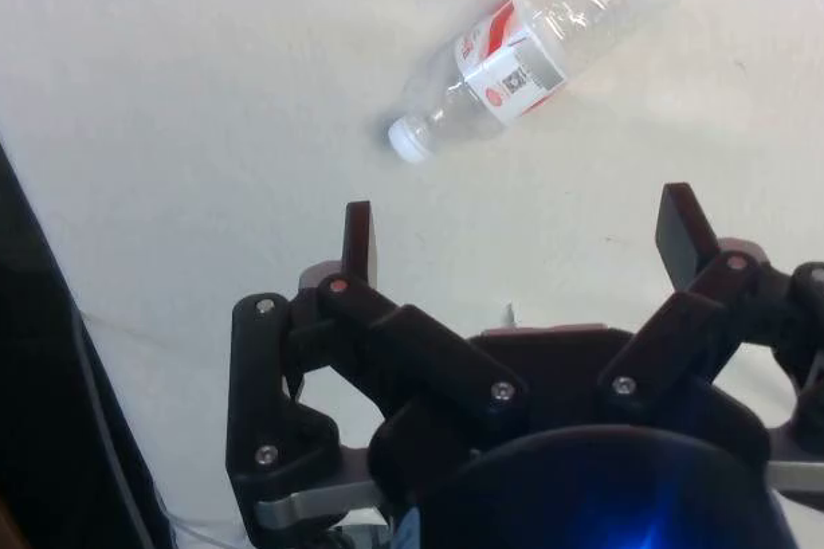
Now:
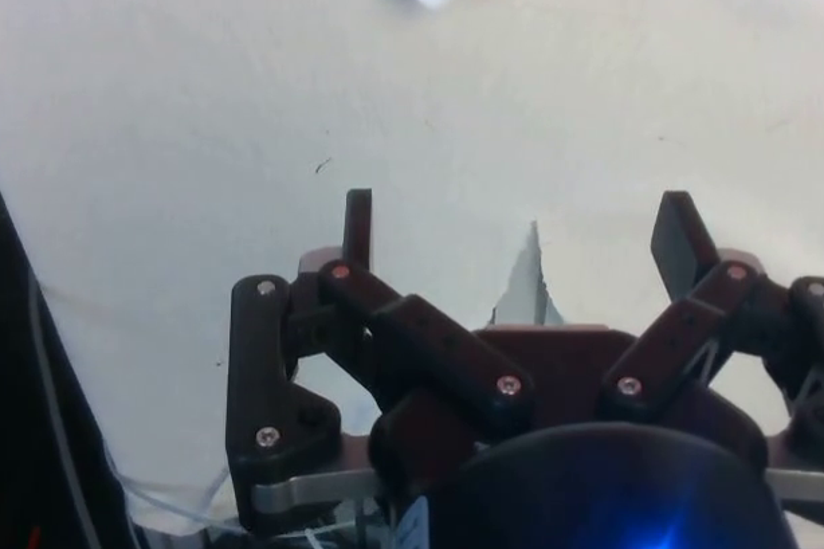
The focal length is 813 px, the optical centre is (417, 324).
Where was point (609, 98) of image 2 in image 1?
[562, 211]
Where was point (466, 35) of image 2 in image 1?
[443, 170]
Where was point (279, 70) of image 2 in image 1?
[295, 200]
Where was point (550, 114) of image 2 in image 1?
[515, 224]
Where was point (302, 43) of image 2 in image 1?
[313, 181]
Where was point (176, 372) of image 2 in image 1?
[215, 430]
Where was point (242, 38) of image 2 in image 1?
[265, 179]
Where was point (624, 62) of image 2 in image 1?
[572, 185]
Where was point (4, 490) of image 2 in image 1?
[62, 523]
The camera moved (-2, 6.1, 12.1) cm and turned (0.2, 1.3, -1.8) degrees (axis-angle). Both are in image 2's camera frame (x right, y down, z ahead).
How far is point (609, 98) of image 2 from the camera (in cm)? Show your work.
In image 1: (562, 211)
Lens distortion: small
Without the rotation = (562, 211) rotated by (-0.2, -1.3, 1.8) degrees = (546, 219)
Parallax in y = 219 − 98 = 121 px
Pixels from centre = 219 − 324 = -105 px
Depth = (focal length × move down − pixels from centre × move ahead) / parallax = (813 × 6.1 − (-105) × 12.1) / 121 = (4959.3 − (-1270.5)) / 121 = 6229.8 / 121 = 51.5 cm
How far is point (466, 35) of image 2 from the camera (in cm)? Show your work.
In image 1: (443, 170)
Lens distortion: small
Without the rotation = (443, 170) rotated by (-0.2, -1.3, 1.8) degrees = (429, 174)
Parallax in y = 174 − 35 = 139 px
Pixels from centre = 174 − 324 = -150 px
Depth = (focal length × move down − pixels from centre × move ahead) / parallax = (813 × 6.1 − (-150) × 12.1) / 139 = (4959.3 − (-1815)) / 139 = 6774.3 / 139 = 48.7 cm
